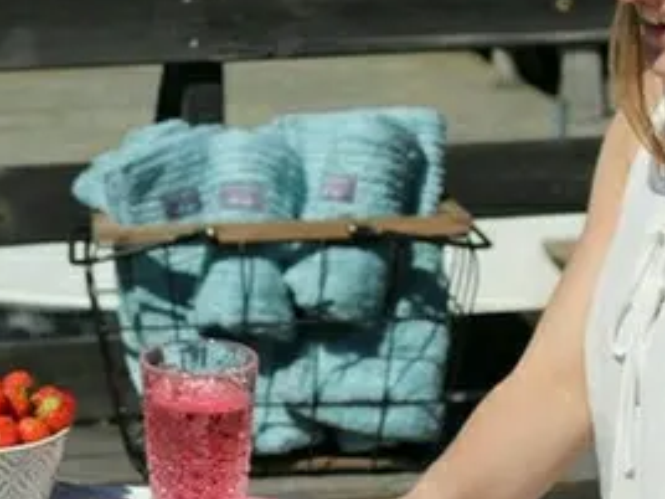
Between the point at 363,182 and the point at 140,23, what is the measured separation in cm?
48

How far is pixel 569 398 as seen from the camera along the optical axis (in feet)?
7.86

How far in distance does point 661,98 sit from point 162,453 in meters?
0.62

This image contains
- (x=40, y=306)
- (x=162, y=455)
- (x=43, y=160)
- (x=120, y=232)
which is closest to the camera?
(x=162, y=455)

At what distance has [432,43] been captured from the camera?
3.99m

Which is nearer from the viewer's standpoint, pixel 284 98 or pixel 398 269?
pixel 398 269

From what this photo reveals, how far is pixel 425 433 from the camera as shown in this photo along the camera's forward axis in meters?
3.69

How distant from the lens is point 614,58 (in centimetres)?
234

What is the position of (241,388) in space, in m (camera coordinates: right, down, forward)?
(-0.08, 0.13, 2.19)

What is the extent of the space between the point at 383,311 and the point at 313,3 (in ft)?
1.90

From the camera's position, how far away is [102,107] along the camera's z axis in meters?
8.08

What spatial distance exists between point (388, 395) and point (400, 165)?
359mm

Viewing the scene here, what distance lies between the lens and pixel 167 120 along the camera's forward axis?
392 centimetres

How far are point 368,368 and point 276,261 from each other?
8.9 inches

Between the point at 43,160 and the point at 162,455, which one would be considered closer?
the point at 162,455

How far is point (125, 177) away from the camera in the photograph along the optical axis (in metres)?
3.58

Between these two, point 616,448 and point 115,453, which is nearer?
point 616,448

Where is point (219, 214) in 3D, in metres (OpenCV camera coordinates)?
(-0.17, -0.05, 3.63)

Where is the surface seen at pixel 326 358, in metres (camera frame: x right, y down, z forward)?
(-0.01, 0.17, 3.64)

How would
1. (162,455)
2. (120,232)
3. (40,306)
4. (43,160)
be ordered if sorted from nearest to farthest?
(162,455), (120,232), (40,306), (43,160)

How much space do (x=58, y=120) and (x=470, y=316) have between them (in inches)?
165

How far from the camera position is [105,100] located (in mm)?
8181

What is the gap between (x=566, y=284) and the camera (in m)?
2.42
